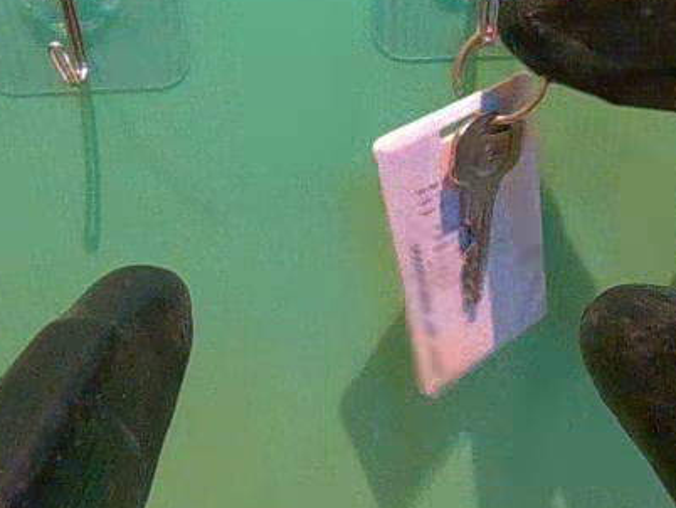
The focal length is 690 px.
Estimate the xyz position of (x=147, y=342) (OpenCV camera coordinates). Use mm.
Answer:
(-23, 11, 84)

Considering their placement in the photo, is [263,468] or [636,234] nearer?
[636,234]

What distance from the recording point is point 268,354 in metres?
0.220

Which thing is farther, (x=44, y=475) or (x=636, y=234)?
(x=636, y=234)

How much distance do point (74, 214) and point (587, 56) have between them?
14.0 cm

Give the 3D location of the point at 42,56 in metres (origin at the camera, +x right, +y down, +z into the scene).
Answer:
(-0.075, -0.050, 0.174)

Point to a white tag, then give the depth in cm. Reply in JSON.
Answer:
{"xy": [429, 281], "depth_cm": 18.3}

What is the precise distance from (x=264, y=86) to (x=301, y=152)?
0.068 feet

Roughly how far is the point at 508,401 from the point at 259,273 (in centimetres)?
9.8

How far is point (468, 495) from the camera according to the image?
257 mm

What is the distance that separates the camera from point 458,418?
238 mm

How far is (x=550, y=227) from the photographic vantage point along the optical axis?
8.03 inches

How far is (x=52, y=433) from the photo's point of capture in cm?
6.5

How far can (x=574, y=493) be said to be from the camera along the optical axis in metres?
0.260

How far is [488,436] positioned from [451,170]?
0.114 m

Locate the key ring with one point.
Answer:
(500, 93)

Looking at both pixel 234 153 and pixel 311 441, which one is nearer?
pixel 234 153

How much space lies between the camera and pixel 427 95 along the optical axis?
0.186 m

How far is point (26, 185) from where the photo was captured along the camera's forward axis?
190 mm
